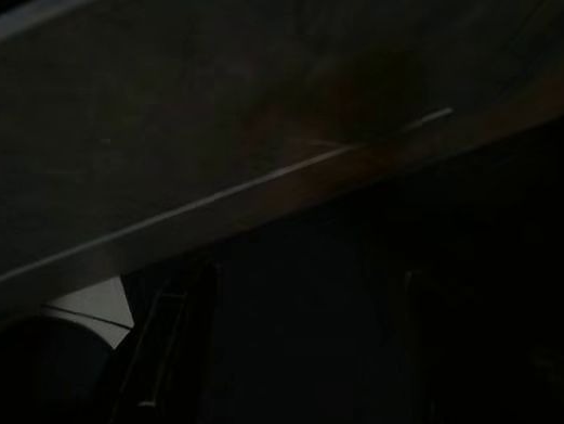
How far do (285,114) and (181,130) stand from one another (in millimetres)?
58

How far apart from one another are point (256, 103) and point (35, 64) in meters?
0.102

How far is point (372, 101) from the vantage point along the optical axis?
26.5 cm

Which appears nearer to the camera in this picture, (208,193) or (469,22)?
(469,22)

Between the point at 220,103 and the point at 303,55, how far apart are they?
4.3cm

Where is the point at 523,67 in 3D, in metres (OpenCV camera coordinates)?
(0.169, -0.101, 0.304)

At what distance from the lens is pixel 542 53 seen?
285mm

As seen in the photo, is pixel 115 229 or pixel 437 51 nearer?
pixel 437 51

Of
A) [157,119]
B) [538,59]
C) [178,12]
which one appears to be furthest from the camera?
[538,59]

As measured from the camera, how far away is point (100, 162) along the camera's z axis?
0.707ft

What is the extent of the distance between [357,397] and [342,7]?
59.8 centimetres

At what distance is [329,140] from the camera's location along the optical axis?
323mm

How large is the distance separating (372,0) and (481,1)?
60 mm

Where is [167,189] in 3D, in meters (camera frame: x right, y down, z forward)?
(-0.079, -0.016, 0.302)

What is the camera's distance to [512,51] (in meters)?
0.261

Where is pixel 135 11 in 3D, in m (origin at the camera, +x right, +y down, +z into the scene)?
(-0.040, -0.055, 0.121)

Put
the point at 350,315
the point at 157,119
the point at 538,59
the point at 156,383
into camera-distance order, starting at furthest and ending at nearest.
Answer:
the point at 350,315 > the point at 538,59 > the point at 157,119 > the point at 156,383

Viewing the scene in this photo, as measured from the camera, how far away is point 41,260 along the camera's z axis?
391mm

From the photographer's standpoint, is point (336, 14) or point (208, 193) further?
point (208, 193)

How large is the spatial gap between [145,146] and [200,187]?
0.359 feet

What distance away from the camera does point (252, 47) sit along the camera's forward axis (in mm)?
161

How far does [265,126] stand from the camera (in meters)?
0.247

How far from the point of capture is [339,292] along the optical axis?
649 mm
